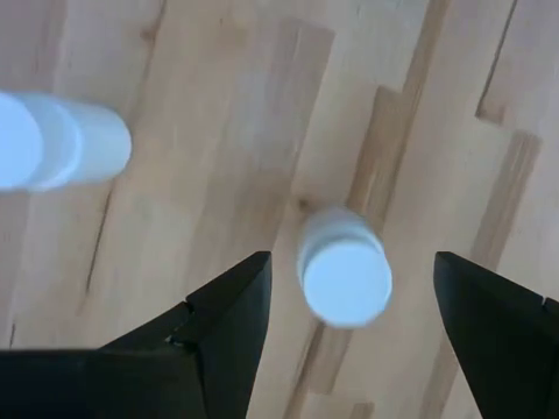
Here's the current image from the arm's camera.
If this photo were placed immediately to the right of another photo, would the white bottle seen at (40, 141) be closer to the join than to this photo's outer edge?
yes
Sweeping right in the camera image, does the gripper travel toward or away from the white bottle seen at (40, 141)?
away from
